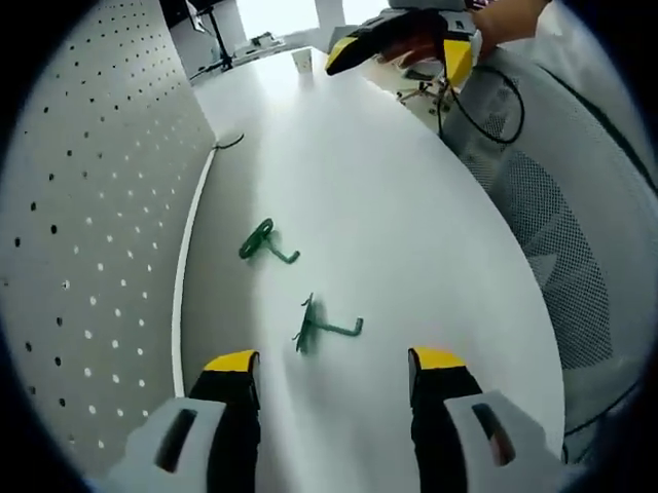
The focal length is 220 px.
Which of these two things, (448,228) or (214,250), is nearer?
(448,228)

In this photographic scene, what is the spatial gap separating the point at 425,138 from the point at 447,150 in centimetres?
3.9

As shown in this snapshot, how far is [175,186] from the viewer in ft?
0.669

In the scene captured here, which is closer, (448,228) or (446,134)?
(448,228)

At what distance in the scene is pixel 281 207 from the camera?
222mm

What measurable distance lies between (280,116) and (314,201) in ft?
0.837

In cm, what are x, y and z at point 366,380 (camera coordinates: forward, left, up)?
(13.3, -2.4, -9.1)

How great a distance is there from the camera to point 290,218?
0.213 m

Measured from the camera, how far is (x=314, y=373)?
0.458ft

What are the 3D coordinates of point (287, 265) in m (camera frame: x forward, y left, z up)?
(0.187, 0.039, -0.013)

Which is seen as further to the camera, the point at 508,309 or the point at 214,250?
the point at 214,250

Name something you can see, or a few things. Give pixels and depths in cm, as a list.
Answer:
- white counter (411,227): 19.0 cm

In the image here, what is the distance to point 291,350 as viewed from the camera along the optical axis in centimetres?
15.0

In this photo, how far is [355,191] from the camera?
8.67 inches

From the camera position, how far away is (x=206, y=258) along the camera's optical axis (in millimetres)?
203

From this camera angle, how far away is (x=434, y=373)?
2.93 inches

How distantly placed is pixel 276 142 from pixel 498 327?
1.178ft

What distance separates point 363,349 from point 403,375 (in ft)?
0.118
